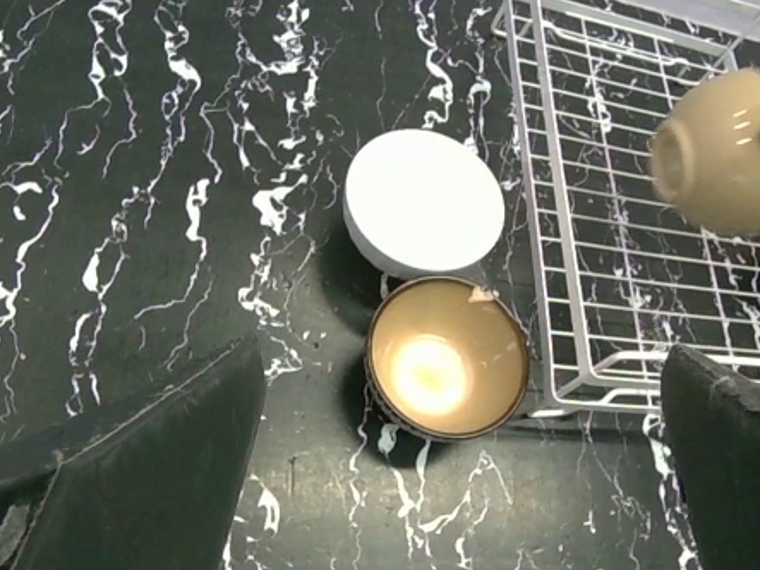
- What's the remaining forward stroke to the plain white bowl at (424, 208) (centimetres)?
- Approximately 25.8 centimeters
- What's the remaining forward stroke to the tan bowl at (448, 354) (centimetres)?
- Approximately 18.3 centimeters
- Is the target, the plain white bowl at (424, 208), left or right of where the fingers are?
- Left
- How far left or right should I steer the arm to line up with the tan bowl at (448, 354) (centimetres)?
- Left 1.4 centimeters
